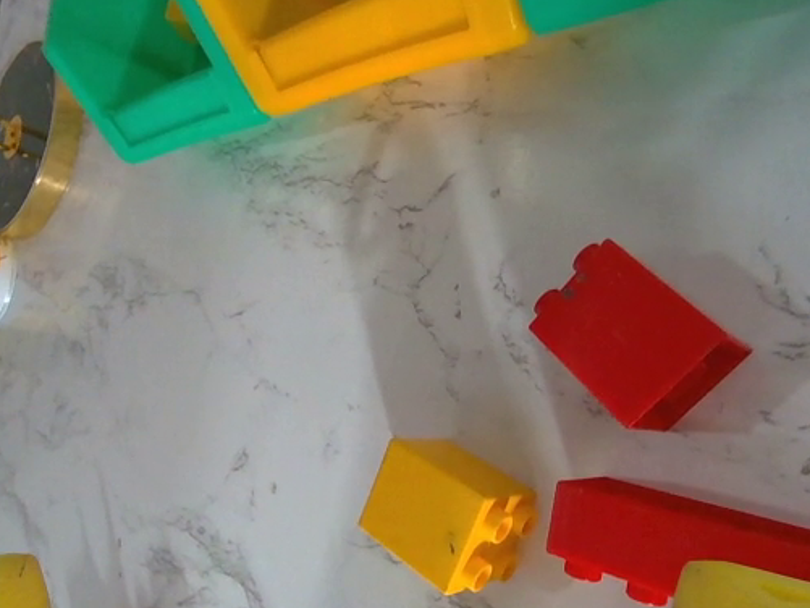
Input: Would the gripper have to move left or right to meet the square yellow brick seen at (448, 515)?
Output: right
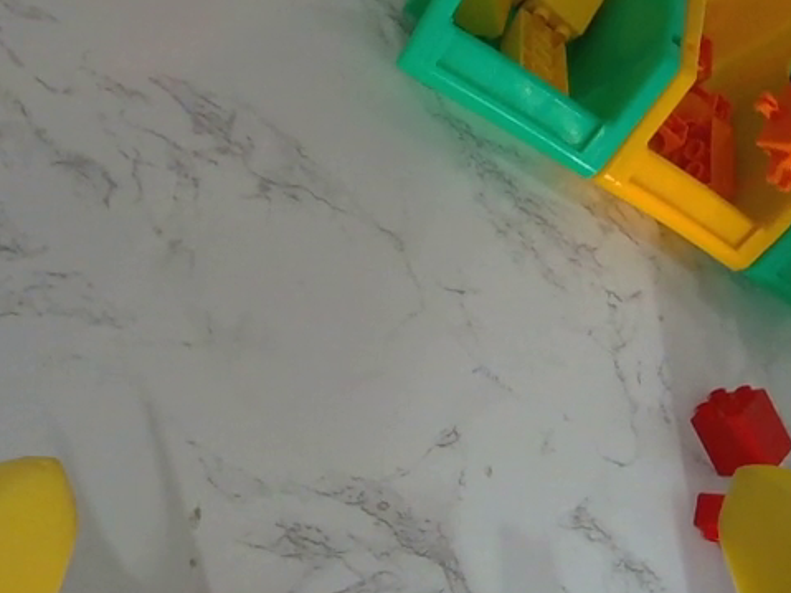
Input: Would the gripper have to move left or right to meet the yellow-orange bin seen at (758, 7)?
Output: right
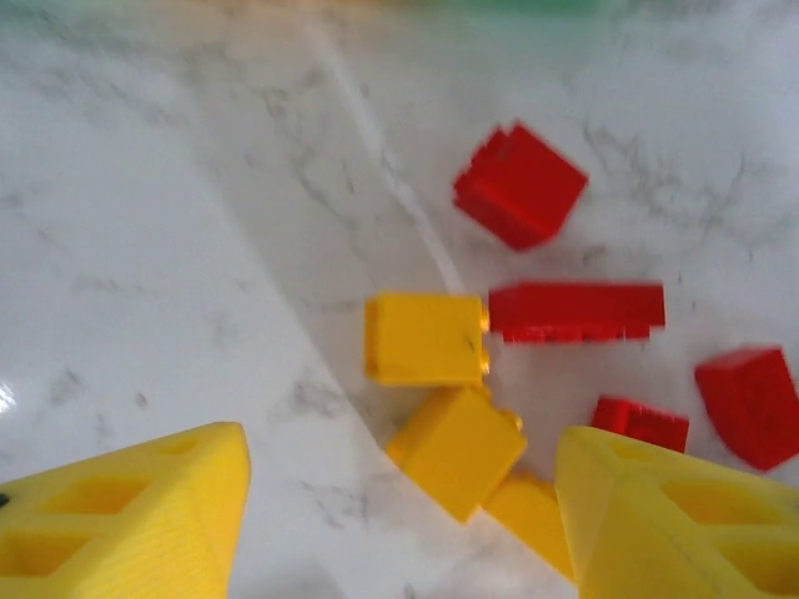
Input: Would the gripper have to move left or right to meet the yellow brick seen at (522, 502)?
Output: right
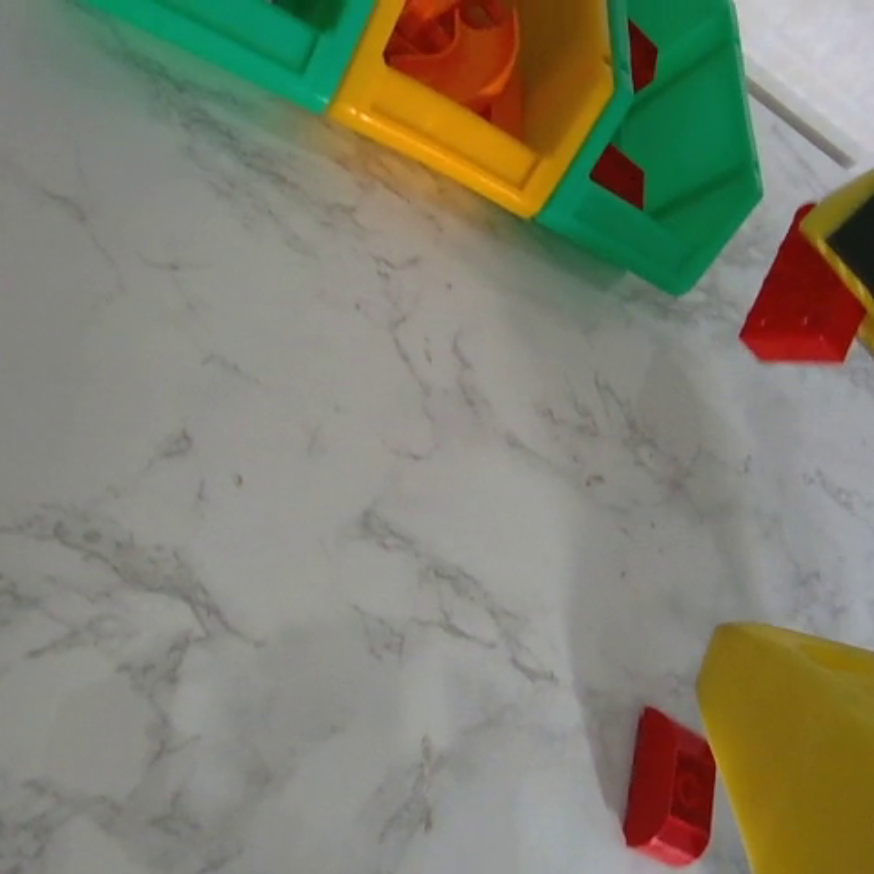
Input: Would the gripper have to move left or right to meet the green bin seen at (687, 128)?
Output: right
